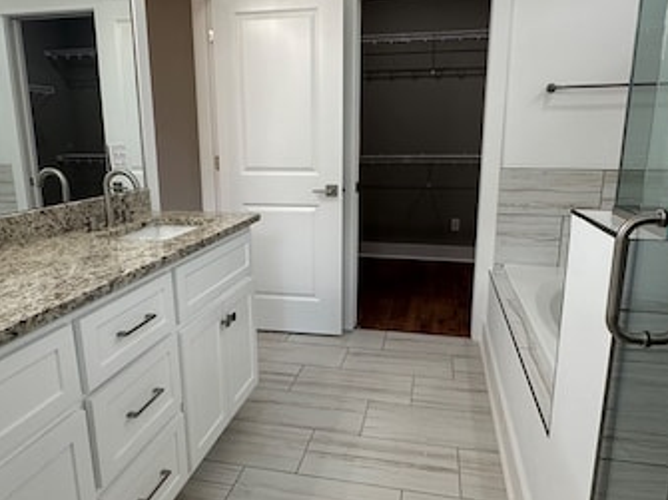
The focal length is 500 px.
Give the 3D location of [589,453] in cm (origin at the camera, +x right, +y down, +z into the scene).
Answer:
(53, 42, 107)

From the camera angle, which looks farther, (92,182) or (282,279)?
(282,279)

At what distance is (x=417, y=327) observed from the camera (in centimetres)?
329

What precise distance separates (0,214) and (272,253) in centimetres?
166

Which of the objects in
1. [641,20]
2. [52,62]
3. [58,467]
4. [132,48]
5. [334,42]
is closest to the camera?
[58,467]

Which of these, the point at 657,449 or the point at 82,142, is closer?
the point at 657,449

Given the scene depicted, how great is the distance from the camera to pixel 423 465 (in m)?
1.93

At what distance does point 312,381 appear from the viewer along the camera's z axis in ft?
8.38

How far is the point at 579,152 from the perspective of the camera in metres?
2.77

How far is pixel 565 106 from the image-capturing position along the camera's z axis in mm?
2727

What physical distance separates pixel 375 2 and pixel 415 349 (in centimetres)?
305

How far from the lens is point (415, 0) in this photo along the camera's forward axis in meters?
4.36

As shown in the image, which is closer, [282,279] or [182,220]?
[182,220]

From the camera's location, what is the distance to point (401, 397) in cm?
242

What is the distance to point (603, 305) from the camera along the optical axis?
106cm

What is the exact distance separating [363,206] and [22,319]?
167 inches

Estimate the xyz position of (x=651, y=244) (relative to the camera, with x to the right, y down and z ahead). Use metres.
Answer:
(0.61, -0.01, 1.01)

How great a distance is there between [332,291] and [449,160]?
2236 mm

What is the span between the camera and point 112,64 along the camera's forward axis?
2.00 metres

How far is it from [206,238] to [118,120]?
79 cm

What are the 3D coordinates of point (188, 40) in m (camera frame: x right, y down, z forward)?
(-1.06, -1.51, 3.59)

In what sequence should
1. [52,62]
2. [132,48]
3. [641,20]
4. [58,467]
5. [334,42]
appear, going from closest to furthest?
[58,467] < [641,20] < [52,62] < [132,48] < [334,42]

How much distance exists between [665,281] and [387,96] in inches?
156
